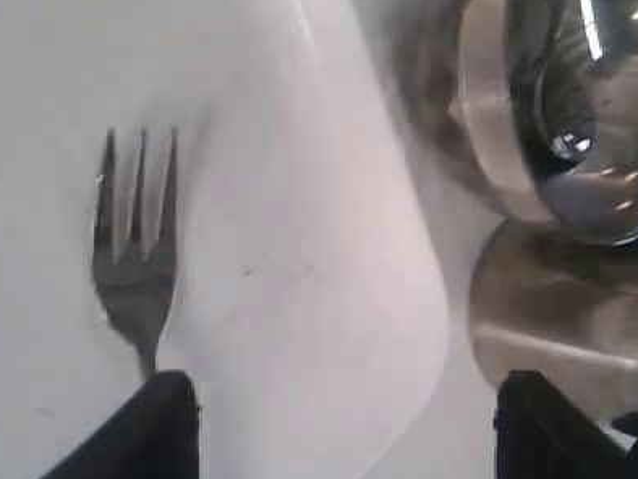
Estimate the camera's range to the fork seen at (x=138, y=254).
Roughly 201 mm
Camera-to-pixel (x=337, y=175) range?
Roughly 240 mm
Would you say pixel (x=527, y=167) sits under 100 mm away from the camera? Yes or no?
No
distance camera pixel (x=470, y=80)
Roughly 218 mm
From this vantage point, how far off is pixel (x=599, y=330)?
Roughly 252 mm
Depth reading at pixel (x=183, y=88)?
Roughly 207 mm
How far are pixel (x=527, y=167) and the fork seen at (x=138, y=254) from each other?
Roughly 108 mm
